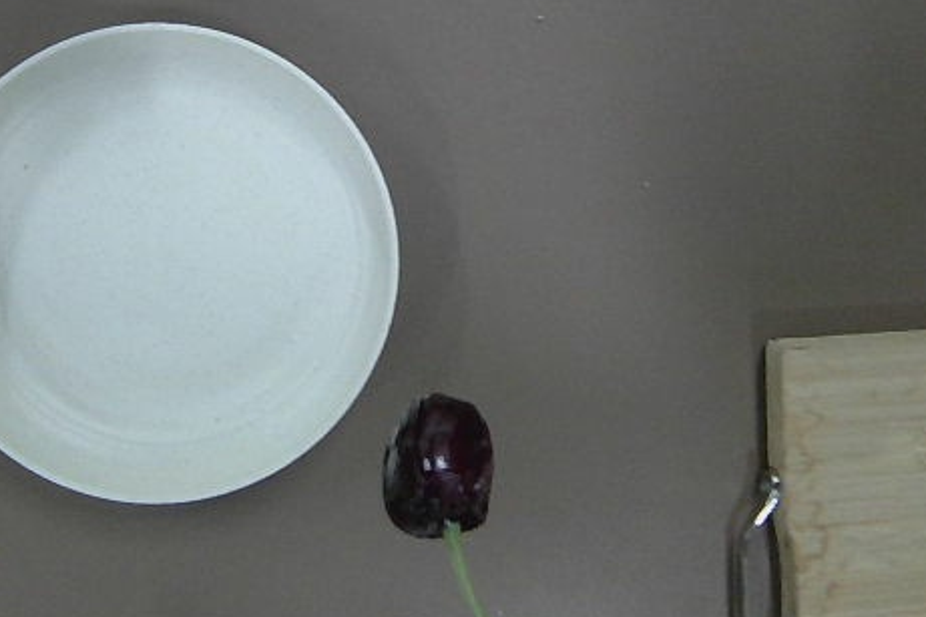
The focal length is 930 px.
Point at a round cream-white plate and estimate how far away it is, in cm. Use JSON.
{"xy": [157, 260], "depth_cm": 40.8}
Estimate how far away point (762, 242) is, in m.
0.441
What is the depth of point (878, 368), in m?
0.432
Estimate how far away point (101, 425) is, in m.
0.402
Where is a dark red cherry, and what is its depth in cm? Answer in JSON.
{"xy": [442, 465], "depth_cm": 18.4}
